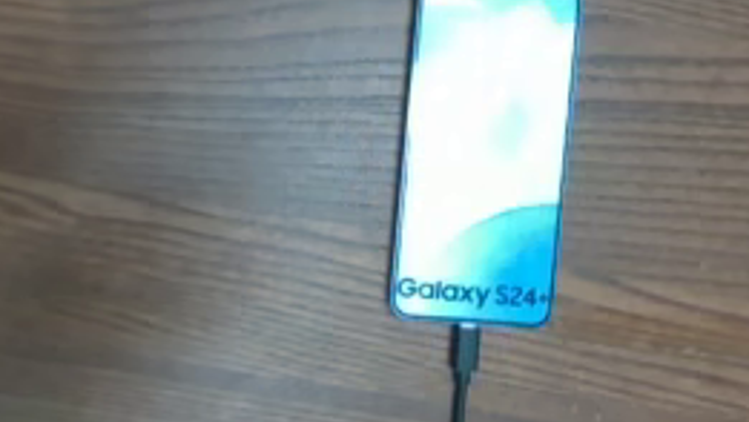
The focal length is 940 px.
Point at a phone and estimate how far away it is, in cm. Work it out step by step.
Pixel: (492, 67)
Edges: (405, 142), (562, 156)
Apparent span = sqrt((562 - 405)^2 + (156 - 142)^2) = 158 px
Physical span ≈ 7.2 cm
Depth = focal length * physical span / apparent span = 940 * 7.2 / 158 = 42.8 cm
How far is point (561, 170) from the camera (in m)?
0.425
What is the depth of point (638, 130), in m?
0.435
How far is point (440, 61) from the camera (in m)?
0.420
